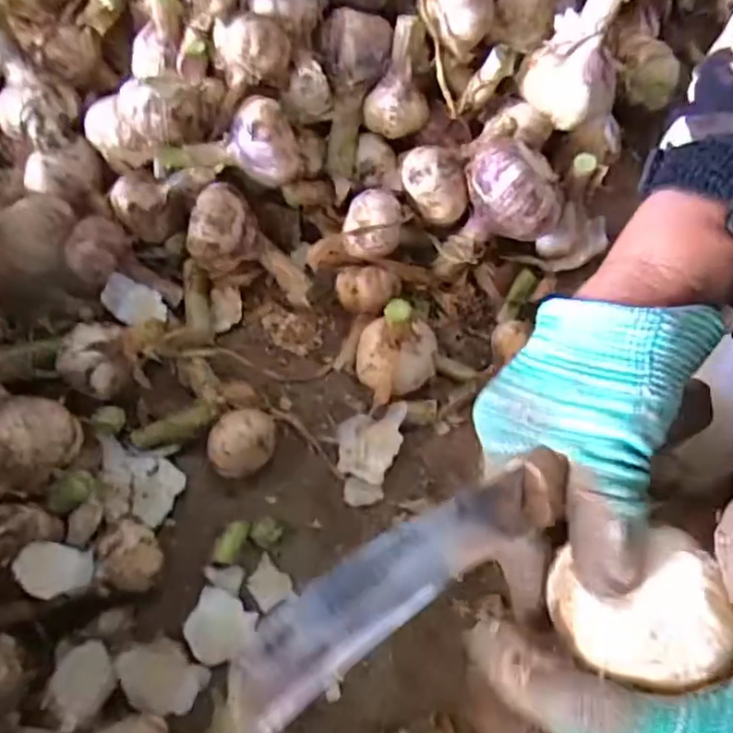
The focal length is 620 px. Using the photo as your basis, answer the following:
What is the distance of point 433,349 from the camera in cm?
41.1

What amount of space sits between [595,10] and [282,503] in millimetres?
379

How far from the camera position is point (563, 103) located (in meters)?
0.43

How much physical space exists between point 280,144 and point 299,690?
1.076ft

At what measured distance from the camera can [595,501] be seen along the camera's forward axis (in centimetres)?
20.7

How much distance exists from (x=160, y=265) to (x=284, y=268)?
98 mm

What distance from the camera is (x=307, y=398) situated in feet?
1.41

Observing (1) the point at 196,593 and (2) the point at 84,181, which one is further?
(2) the point at 84,181

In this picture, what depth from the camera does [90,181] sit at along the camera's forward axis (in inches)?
17.57

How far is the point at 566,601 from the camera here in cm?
20.6

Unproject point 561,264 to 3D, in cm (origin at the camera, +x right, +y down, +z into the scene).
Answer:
(14.5, -7.5, 46.2)

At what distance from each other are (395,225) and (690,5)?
0.40 metres

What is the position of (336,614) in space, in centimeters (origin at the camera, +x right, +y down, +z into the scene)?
(-0.9, 7.2, 17.8)

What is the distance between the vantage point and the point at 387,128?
0.44 m

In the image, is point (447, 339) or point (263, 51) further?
point (447, 339)

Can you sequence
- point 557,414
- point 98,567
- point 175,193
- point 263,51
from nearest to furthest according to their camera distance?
1. point 557,414
2. point 98,567
3. point 263,51
4. point 175,193

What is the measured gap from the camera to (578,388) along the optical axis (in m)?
0.21

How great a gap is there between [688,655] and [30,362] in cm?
40.2

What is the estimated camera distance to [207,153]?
410 mm

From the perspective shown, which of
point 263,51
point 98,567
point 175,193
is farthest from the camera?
point 175,193

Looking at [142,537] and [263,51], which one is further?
[263,51]

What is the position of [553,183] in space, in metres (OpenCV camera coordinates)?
(0.123, -0.120, 0.409)

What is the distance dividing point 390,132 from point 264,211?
0.353ft
